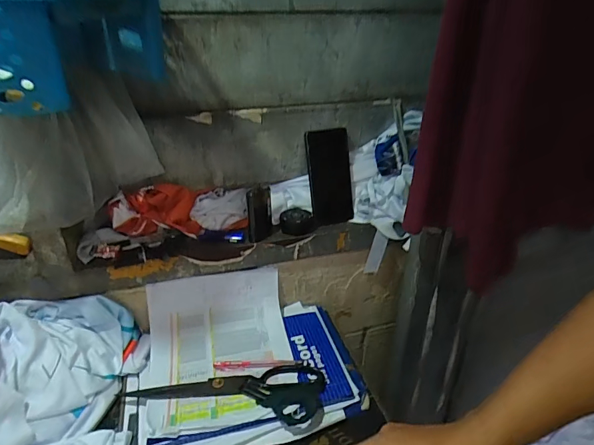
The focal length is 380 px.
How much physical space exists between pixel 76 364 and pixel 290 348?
12.56 inches

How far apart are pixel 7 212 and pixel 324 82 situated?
1.585ft

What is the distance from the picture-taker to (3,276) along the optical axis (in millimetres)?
572

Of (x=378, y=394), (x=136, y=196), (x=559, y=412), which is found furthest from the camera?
(x=378, y=394)

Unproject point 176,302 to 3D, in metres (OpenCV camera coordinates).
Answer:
(-0.202, 0.135, 0.647)

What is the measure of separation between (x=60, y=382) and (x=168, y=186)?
316 millimetres

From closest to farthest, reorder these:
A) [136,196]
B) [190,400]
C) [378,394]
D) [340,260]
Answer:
[190,400], [136,196], [340,260], [378,394]

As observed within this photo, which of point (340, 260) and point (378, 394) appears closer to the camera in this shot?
point (340, 260)

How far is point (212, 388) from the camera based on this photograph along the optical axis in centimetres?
55.5

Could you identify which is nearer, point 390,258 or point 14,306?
point 14,306

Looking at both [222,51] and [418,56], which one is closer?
[222,51]

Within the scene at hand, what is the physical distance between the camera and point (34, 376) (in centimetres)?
52.5

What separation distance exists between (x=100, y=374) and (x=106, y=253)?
7.11 inches

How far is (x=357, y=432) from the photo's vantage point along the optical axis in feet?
1.74

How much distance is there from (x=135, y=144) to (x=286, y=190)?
0.27m

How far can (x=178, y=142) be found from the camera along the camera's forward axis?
604 millimetres

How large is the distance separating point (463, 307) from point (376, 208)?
267 mm

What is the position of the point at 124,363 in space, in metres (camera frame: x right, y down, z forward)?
(-0.269, 0.220, 0.601)

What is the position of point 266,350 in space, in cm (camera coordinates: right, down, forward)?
(-4.9, 20.8, 62.4)

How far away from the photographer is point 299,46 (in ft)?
2.02

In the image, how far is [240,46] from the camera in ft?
1.90

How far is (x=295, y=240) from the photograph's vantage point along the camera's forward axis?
26.32 inches

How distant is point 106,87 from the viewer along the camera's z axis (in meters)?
0.52
